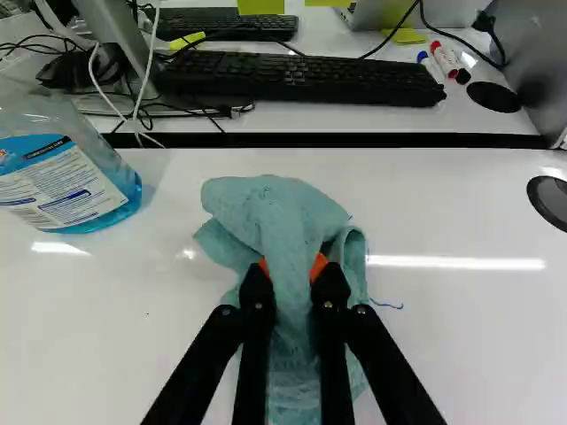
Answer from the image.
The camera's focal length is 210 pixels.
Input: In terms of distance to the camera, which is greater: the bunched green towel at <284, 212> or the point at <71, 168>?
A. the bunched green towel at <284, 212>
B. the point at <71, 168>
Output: B
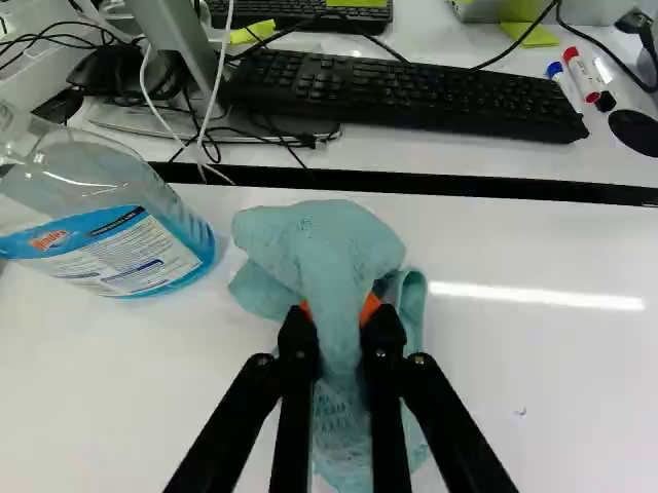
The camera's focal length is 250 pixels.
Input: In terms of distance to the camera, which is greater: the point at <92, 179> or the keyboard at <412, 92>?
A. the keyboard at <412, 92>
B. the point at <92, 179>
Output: A
